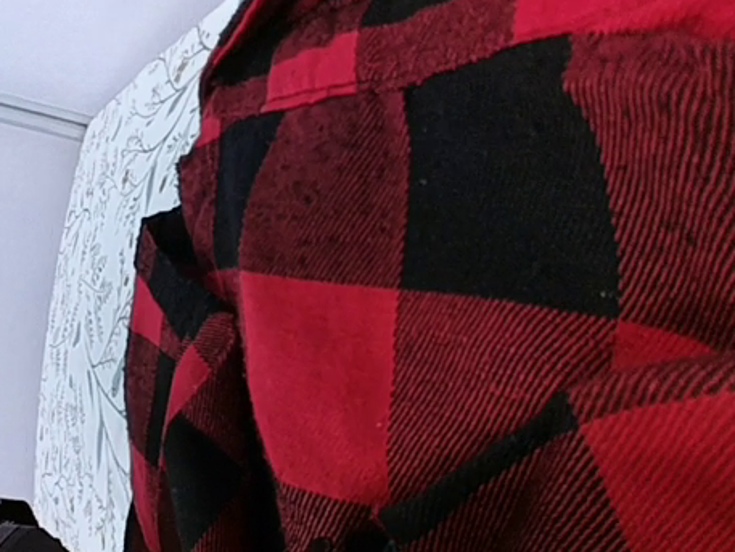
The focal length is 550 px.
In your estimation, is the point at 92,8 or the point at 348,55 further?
the point at 92,8

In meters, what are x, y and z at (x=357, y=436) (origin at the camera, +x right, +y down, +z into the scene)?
(-0.002, 0.027, 0.089)

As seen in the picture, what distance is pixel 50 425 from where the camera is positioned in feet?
1.513

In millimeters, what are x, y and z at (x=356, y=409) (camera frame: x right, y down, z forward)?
(-2, 22, 91)

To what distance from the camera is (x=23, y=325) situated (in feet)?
1.912

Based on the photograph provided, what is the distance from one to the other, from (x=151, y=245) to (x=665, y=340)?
6.30 inches

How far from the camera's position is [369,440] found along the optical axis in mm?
88

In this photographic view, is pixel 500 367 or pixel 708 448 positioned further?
pixel 500 367

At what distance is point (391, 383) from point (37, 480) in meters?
0.634

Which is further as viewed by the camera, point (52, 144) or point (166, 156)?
point (52, 144)

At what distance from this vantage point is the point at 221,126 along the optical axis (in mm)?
148

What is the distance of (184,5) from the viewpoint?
28.0cm

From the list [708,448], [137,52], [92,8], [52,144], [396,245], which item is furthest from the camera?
[52,144]

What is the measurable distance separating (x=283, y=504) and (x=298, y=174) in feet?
0.216

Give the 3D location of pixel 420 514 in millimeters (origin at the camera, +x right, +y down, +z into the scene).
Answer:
(8, 35, 76)

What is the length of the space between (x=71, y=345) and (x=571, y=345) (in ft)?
1.445

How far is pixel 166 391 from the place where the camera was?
0.152m

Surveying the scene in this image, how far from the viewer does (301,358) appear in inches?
3.94

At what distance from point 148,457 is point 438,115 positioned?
14.1 centimetres

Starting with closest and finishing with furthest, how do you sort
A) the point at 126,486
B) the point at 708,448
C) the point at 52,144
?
the point at 708,448
the point at 126,486
the point at 52,144

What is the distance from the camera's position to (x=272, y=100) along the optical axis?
0.124 metres

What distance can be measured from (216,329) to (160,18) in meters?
0.257

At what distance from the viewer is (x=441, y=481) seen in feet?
0.244
